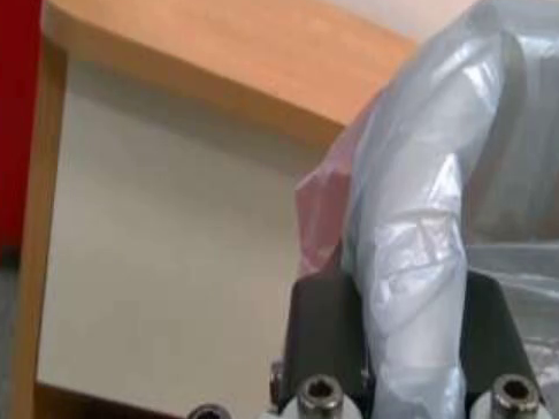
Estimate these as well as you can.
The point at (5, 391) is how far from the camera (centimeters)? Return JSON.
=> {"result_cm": 69}
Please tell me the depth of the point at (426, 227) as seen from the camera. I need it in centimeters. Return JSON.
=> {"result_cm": 9}
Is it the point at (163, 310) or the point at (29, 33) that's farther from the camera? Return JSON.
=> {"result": "point at (29, 33)"}
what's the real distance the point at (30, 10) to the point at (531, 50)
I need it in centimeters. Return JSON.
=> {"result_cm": 75}
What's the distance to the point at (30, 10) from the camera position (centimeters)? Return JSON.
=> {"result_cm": 74}
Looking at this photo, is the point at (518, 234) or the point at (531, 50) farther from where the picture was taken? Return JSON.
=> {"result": "point at (518, 234)"}
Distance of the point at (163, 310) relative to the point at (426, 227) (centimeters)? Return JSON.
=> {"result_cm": 24}
